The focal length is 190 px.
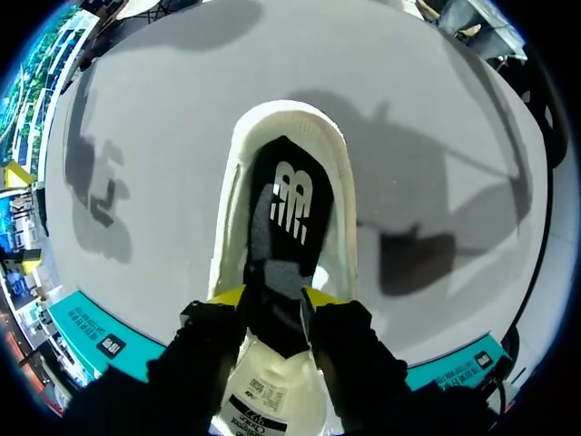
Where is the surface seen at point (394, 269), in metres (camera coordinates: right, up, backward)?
(0.125, -0.059, -0.187)

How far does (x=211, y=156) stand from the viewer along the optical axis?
7.21 inches

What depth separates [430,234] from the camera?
6.97 inches

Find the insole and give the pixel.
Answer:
[290, 204]

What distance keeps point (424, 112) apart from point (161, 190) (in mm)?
324

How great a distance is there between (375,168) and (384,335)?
0.221m

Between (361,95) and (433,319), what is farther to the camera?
(433,319)

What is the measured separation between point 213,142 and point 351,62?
0.178 meters

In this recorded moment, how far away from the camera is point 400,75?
148mm

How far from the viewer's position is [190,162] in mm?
186

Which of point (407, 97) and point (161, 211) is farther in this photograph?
point (161, 211)

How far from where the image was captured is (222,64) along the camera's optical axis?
163mm

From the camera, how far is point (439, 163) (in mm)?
162

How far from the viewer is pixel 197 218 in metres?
0.195

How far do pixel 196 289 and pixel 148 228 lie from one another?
0.330 feet

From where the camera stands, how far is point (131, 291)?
22.9 centimetres

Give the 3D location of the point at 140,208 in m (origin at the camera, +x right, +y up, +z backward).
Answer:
(-0.189, 0.012, -0.201)
